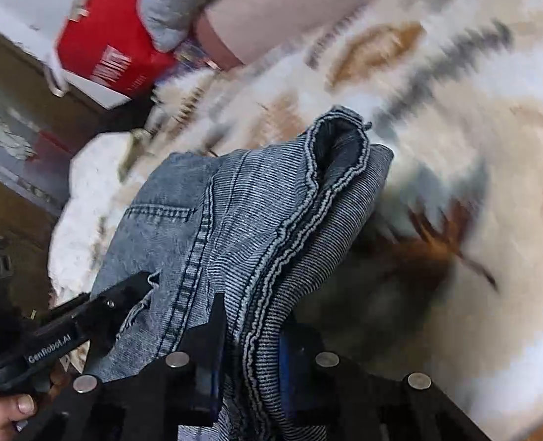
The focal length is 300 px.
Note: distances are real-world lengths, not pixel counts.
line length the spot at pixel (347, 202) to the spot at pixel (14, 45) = 165.1 cm
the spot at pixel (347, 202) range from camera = 11.0 cm
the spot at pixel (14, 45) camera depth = 85.5 cm
